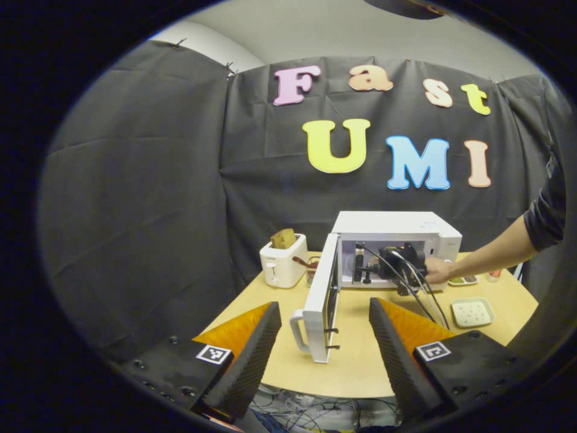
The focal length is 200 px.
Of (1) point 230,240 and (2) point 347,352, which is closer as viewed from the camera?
(2) point 347,352

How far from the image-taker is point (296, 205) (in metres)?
1.02

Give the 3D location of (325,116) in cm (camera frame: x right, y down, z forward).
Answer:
(16.6, -59.2, 87.0)

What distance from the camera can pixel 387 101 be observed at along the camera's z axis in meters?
0.73

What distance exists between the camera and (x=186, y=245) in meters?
0.84

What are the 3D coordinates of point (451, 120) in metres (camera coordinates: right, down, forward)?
(0.837, -0.616, 0.630)

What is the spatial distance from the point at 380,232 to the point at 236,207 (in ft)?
2.67

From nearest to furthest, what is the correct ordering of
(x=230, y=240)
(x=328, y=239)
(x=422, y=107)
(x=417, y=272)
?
(x=417, y=272), (x=328, y=239), (x=422, y=107), (x=230, y=240)

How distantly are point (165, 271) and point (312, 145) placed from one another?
3.249 ft

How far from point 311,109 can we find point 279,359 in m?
1.20

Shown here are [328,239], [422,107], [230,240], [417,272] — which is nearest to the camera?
[417,272]

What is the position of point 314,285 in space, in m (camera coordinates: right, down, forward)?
(0.046, 0.150, 0.343)

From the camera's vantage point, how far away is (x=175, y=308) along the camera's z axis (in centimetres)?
72.8

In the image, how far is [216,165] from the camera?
3.241 ft

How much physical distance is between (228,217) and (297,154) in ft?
1.87

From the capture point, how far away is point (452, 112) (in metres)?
0.61

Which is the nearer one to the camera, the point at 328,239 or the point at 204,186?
the point at 328,239

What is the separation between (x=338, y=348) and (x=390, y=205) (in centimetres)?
81.6

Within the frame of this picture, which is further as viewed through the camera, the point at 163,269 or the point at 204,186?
the point at 204,186

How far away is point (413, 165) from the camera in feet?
2.60

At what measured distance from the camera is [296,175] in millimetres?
979

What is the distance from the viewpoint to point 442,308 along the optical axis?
427 millimetres

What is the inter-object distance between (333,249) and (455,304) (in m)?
0.53
